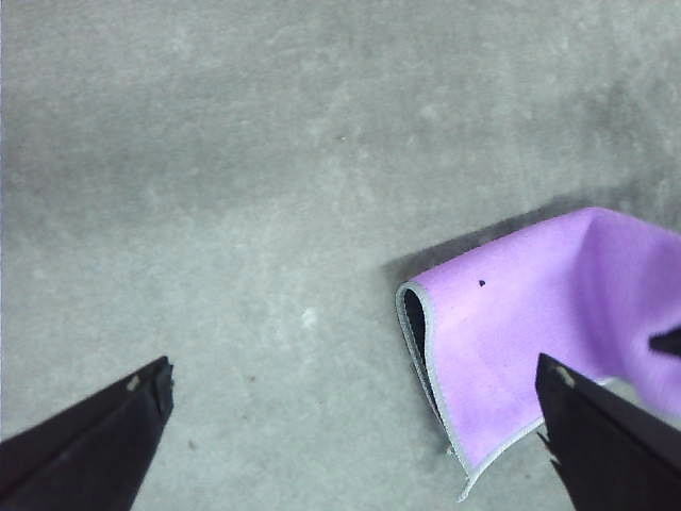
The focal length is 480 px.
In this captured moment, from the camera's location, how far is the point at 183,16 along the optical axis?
0.247 m

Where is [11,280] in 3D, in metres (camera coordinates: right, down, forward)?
(-0.154, 0.012, 0.218)

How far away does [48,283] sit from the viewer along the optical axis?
224mm

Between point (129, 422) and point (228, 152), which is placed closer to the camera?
point (129, 422)

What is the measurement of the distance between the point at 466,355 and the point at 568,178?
0.153m

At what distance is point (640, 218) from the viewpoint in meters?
0.368

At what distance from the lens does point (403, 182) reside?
0.293 meters

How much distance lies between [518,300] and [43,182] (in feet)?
0.844

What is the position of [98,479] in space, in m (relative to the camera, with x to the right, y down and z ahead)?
(-0.046, 0.041, 0.087)

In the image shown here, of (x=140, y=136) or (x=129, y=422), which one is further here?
(x=140, y=136)

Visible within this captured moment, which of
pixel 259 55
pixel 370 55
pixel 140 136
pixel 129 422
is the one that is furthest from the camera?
pixel 370 55

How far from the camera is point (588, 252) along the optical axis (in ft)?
0.999

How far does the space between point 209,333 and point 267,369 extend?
0.122ft

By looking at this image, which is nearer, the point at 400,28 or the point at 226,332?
the point at 226,332

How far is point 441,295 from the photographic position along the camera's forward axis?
0.873 ft

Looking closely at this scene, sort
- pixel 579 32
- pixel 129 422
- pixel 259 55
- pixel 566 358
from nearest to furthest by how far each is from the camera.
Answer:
pixel 129 422
pixel 259 55
pixel 566 358
pixel 579 32

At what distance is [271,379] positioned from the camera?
0.262 m

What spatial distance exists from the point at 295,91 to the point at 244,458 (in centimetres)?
20.0

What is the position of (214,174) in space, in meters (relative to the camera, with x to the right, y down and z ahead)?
(-0.073, -0.042, 0.252)

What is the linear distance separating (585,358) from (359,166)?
188 millimetres

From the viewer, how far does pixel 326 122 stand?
0.275 meters

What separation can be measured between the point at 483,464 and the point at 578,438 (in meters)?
0.211

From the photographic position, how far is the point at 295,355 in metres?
0.267
